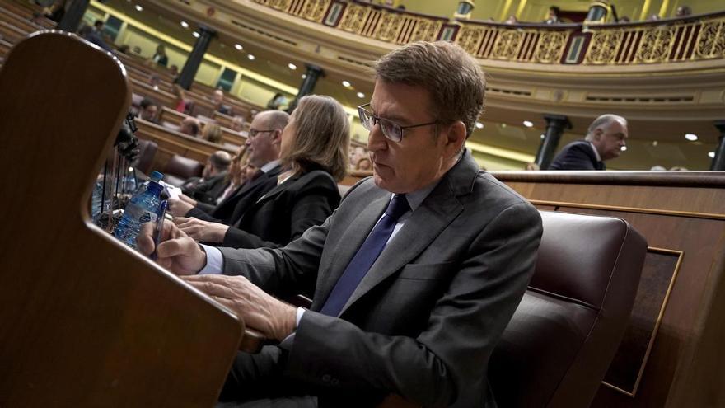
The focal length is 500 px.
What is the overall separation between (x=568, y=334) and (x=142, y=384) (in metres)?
0.74

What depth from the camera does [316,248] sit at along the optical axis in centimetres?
134

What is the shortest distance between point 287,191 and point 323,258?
70 cm

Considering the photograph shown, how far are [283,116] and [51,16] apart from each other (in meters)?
11.9

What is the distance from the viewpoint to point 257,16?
12.0 meters

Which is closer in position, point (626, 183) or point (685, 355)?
point (685, 355)

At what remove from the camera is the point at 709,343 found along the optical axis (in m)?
1.10

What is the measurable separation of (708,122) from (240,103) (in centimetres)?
1028

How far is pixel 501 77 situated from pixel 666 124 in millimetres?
2957

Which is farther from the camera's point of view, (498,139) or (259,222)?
(498,139)

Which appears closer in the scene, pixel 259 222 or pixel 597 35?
pixel 259 222

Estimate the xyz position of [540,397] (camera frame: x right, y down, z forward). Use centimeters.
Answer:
(34, 37, 95)

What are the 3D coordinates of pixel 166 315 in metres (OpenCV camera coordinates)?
(-0.25, 0.14, 0.64)

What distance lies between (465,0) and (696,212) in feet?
36.3

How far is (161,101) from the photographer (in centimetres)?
914

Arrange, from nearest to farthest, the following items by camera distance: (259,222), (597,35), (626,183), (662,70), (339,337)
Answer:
(339,337) < (626,183) < (259,222) < (662,70) < (597,35)

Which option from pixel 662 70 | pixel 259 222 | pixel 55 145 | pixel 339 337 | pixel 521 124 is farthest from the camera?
pixel 521 124

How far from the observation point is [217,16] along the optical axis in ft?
40.2

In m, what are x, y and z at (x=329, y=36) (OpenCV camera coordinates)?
(-0.77, -3.85, 11.45)

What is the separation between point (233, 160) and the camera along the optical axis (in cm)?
326

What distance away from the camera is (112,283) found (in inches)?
25.0

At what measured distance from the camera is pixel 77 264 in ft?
2.08

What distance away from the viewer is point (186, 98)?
1062 cm
